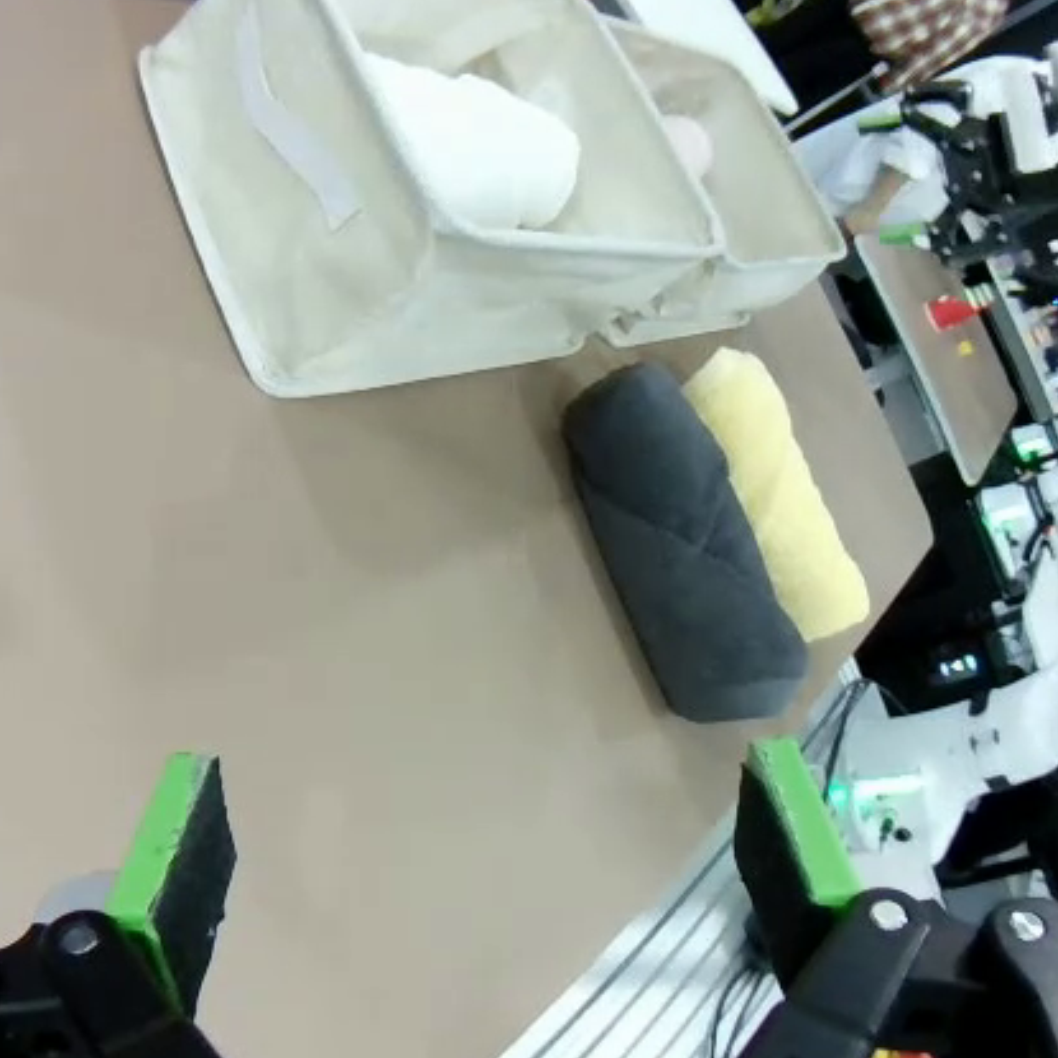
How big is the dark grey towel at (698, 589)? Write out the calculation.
Real size: about 21.3 cm
Endpoints: (608, 378), (754, 718)
Apparent size = sqrt((754 - 608)^2 + (718 - 378)^2) = 370 px
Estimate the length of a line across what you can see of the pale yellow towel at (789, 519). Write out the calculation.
Real size: about 21.9 cm
Endpoints: (715, 355), (840, 629)
Apparent size = sqrt((840 - 715)^2 + (629 - 355)^2) = 301 px
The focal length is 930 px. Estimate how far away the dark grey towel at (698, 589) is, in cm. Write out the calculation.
Depth = focal length * real size / apparent size = 930 * 21.3 / 370 = 53.5 cm
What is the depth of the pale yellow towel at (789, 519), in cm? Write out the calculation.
Depth = focal length * real size / apparent size = 930 * 21.9 / 301 = 67.7 cm
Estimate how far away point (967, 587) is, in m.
1.903
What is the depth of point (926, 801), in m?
0.926
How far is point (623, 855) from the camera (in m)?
0.482
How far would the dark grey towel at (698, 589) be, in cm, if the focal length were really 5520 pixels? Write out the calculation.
Depth = focal length * real size / apparent size = 5520 * 21.3 / 370 = 317.8 cm
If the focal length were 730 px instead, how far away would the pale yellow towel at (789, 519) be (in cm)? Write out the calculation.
Depth = focal length * real size / apparent size = 730 * 21.9 / 301 = 53.1 cm
